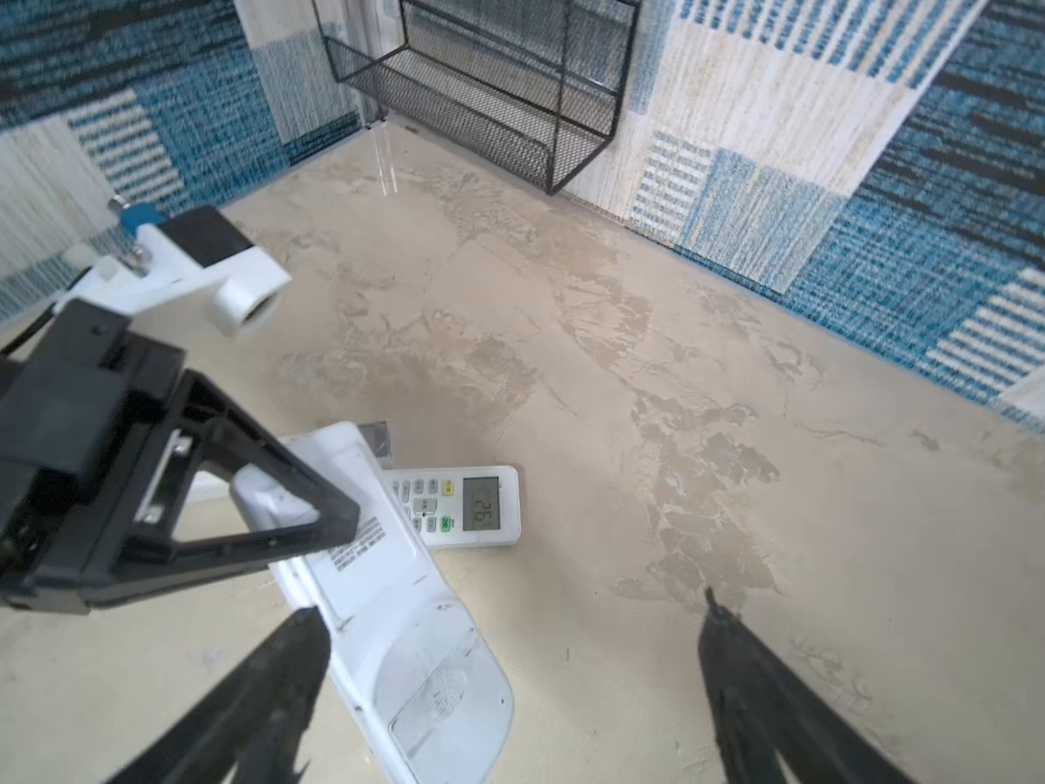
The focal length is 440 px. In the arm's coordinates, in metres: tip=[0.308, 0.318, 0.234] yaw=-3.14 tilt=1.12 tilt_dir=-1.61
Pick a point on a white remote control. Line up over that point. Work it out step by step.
White remote control: pixel (463, 510)
Going straight down, the gripper lands at: (484, 689)
Offset right in the picture ≈ -0.015 m
Offset up in the picture ≈ 0.110 m
Picture right, in the arm's axes = (cos(yaw), sin(yaw)) = (cos(-3.14), sin(-3.14)) = (-1.000, -0.002)
Picture up, in the arm's axes = (-sin(yaw), cos(yaw)) = (0.002, -1.000)
Move = offset right × picture right + offset up × picture up = -0.015 × (-1.000, -0.002) + 0.110 × (0.002, -1.000) = (0.015, -0.110) m
Target = tip + move = (0.308, 0.318) + (0.015, -0.110) = (0.323, 0.208) m
Length of the move = √(0.015² + (-0.110)²) = 0.111 m
Lined up to begin with (within 0.02 m)? 0.111 ≥ 0.02, so no
